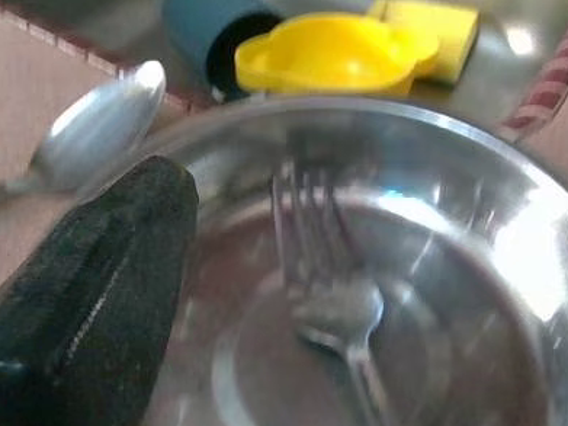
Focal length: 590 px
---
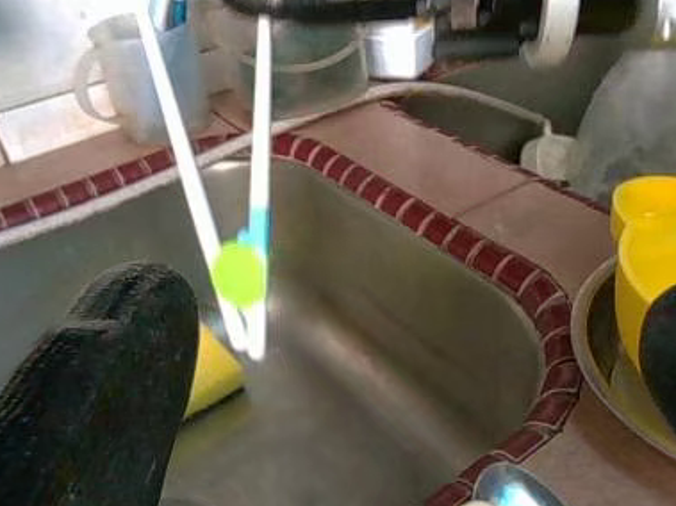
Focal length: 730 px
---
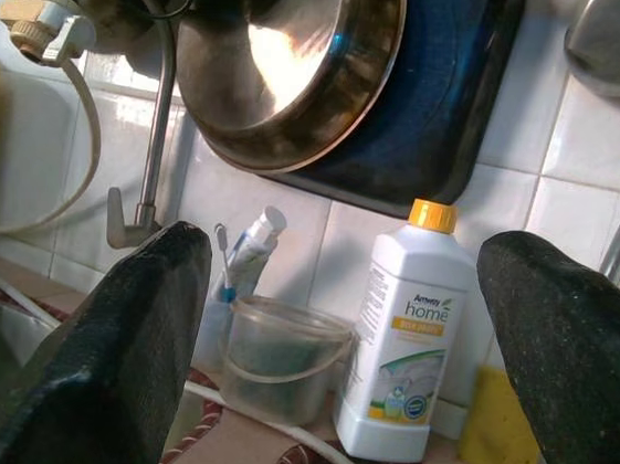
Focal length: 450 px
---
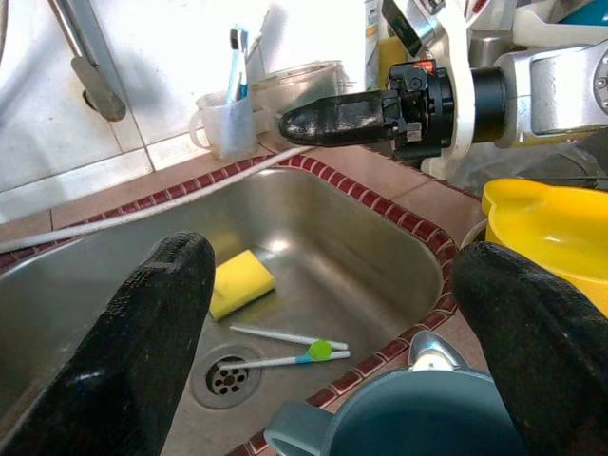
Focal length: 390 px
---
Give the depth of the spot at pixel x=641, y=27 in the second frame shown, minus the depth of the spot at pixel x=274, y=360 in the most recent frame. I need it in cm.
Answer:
-19.6 cm
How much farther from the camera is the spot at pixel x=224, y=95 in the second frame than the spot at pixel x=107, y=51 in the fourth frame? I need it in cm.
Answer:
9.3 cm
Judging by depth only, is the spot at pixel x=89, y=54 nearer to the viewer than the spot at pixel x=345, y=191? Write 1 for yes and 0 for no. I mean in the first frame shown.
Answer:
0
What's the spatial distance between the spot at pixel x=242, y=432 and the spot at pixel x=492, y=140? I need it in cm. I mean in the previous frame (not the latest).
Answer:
35.3 cm
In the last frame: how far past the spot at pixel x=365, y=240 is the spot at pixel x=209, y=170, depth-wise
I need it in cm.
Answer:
7.3 cm
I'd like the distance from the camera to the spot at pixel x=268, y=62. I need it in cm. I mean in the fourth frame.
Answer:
54.8 cm
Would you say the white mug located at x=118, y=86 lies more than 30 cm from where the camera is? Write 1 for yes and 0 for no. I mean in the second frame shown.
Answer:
1
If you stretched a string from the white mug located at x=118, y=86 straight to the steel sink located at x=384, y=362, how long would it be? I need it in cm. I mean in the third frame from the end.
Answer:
26.1 cm
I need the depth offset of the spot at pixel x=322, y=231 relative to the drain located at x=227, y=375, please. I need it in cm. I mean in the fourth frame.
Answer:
7.3 cm
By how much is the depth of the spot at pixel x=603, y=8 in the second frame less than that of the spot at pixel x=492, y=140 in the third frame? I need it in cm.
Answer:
18.8 cm
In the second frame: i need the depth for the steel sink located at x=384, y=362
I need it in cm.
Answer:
49.0 cm
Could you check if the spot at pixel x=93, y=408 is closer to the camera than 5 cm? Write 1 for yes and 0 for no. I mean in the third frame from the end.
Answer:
0
